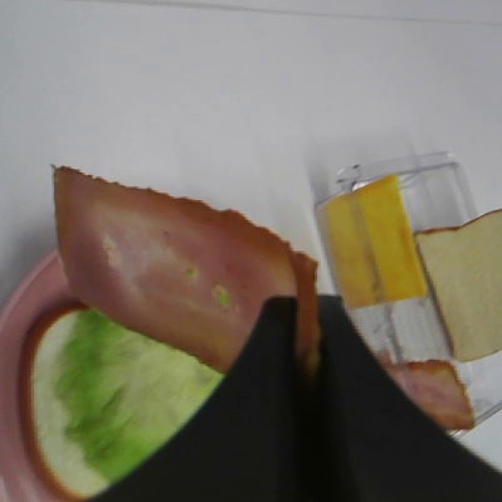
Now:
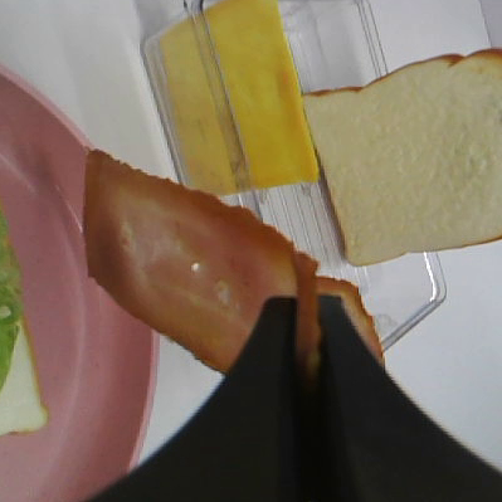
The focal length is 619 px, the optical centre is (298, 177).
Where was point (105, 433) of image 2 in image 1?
hidden
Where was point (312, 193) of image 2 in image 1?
[426, 305]
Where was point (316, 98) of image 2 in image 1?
[426, 236]
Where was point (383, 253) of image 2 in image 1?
[481, 349]
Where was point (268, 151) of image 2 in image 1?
[395, 276]
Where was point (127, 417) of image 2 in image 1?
hidden
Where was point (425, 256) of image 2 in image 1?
out of view
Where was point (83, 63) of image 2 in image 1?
[282, 224]
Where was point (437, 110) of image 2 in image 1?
out of view
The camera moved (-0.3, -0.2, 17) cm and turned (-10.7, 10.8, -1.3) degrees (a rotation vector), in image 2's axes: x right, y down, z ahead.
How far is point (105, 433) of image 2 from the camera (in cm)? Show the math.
Same point in image 1: hidden, so can't triangulate
Depth: about 23.0 cm
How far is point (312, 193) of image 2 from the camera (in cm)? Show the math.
Same point in image 1: (426, 305)
Lens distortion: small
Corrected for the turn = (426, 305) rotated by (10.7, -10.8, 1.3) degrees = (304, 187)
Parallax in x = 304 - 312 = -8 px, too small to triangulate
Depth: about 36.7 cm
